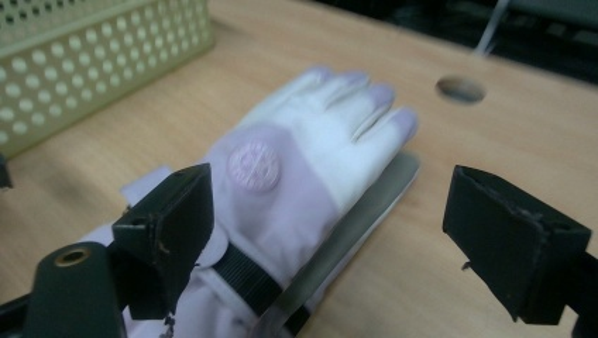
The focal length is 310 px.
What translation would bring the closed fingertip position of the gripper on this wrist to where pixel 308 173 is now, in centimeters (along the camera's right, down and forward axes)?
(-0.4, -0.6, 4.9)

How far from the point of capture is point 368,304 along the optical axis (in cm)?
18.7

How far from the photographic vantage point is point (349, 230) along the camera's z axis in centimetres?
19.6

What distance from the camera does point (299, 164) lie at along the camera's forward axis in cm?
16.3

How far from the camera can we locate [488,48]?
144.2 cm

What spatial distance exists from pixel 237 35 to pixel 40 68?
227 mm

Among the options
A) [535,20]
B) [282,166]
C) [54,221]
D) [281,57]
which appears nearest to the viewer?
[282,166]

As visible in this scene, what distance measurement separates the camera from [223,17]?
1.456 ft

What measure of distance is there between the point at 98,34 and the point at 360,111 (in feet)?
0.82

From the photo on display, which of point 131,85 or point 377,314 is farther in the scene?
point 131,85

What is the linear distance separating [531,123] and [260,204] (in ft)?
0.94

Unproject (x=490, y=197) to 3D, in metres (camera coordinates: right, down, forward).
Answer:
(0.049, 0.007, 0.077)

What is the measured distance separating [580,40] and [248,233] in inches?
83.05

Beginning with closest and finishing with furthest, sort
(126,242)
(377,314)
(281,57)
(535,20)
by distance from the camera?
(126,242), (377,314), (281,57), (535,20)

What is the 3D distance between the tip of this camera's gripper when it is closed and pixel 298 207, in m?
0.04

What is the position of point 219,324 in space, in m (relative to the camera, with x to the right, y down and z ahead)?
(-0.033, 0.065, 0.127)

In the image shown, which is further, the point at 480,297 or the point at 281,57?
the point at 281,57

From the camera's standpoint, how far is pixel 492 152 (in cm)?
26.6

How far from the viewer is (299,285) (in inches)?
6.68

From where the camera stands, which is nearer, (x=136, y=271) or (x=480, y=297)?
(x=136, y=271)

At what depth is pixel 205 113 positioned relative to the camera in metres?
0.31

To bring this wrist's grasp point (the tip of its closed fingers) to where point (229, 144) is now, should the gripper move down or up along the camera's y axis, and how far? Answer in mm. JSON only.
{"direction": "up", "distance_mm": 22}

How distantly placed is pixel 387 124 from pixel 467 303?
0.396ft

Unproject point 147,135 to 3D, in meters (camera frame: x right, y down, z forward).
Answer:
(-0.141, -0.032, 0.286)

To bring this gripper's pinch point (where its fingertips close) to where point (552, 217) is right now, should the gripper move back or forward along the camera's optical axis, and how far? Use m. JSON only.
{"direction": "back", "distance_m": 0.048}

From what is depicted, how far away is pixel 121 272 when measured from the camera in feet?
0.22

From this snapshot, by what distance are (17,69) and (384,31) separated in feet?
1.30
